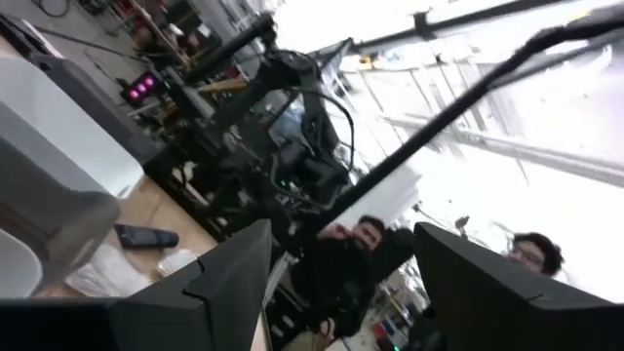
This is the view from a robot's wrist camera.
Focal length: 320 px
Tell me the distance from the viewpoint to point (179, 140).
Point (179, 140) sits about 709 mm away.
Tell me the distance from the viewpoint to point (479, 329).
Point (479, 329) sits about 72 mm away.
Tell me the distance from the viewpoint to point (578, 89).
Point (578, 89) sits about 1882 mm away.
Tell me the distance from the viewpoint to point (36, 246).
Point (36, 246) sits about 270 mm away.
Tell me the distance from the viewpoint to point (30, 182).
Point (30, 182) sits about 305 mm away.
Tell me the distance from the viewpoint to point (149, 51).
Point (149, 51) sits about 3543 mm away.
